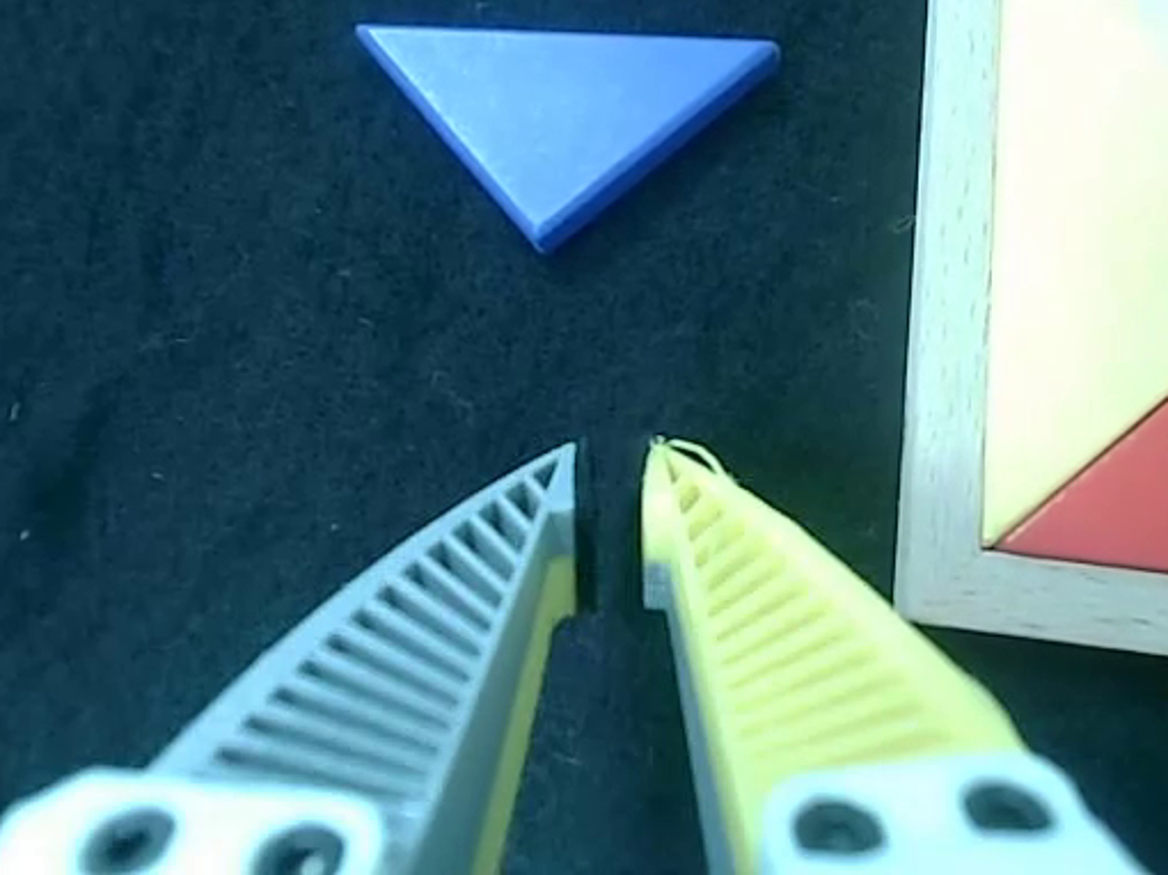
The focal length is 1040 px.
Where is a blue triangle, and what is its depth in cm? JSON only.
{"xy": [559, 117], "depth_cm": 15.4}
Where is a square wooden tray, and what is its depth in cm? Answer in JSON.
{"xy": [930, 234], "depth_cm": 15.1}
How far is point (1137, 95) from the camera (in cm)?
15.2
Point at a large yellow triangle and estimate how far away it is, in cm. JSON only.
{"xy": [1123, 209], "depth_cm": 14.8}
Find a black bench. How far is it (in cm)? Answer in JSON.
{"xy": [156, 349], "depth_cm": 16.0}
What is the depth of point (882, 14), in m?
0.163
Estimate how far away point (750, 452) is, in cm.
14.8
